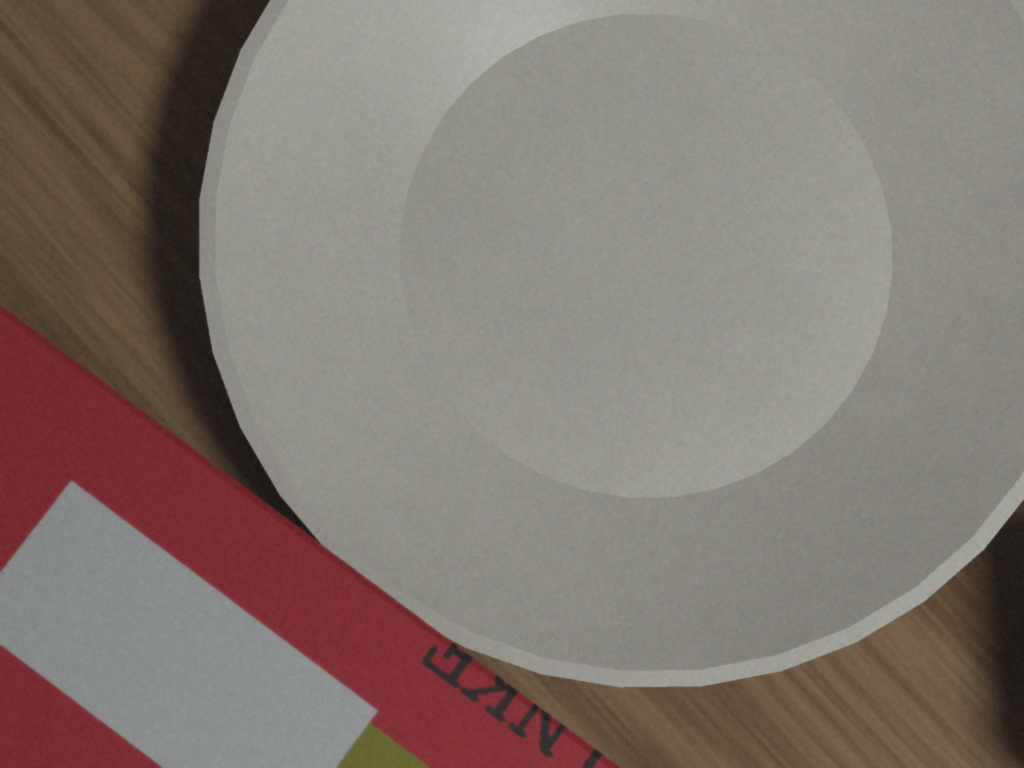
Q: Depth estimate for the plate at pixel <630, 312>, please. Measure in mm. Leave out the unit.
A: 540
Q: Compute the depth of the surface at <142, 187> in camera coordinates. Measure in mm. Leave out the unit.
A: 547
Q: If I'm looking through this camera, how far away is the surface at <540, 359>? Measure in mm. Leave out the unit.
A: 538
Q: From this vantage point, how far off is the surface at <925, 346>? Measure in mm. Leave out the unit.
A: 535
